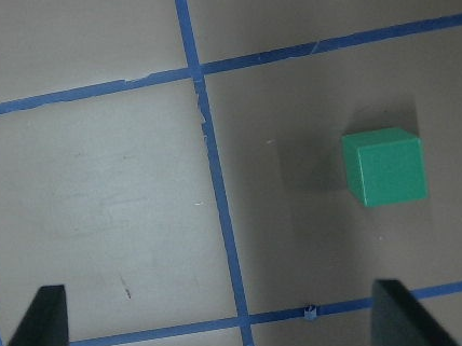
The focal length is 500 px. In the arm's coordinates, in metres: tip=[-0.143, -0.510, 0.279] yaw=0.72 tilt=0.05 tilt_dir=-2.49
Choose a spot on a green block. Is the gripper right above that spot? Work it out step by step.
Green block: pixel (383, 160)
Where the gripper would land: (210, 143)
Offset right in the picture ≈ 0.133 m
Offset up in the picture ≈ -0.006 m
Picture right, in the arm's axes = (cos(yaw), sin(yaw)) = (cos(0.72), sin(0.72)) = (0.752, 0.659)
Picture up, in the arm's axes = (-sin(yaw), cos(yaw)) = (-0.659, 0.752)
Move = offset right × picture right + offset up × picture up = 0.133 × (0.752, 0.659) + (-0.006) × (-0.659, 0.752) = (0.104, 0.083) m
Goal = tip + move = (-0.143, -0.510) + (0.104, 0.083) = (-0.039, -0.427) m
Distance to move = √(0.104² + 0.083²) = 0.133 m
Lined up (within 0.02 m)? 0.133 ≥ 0.02, so no
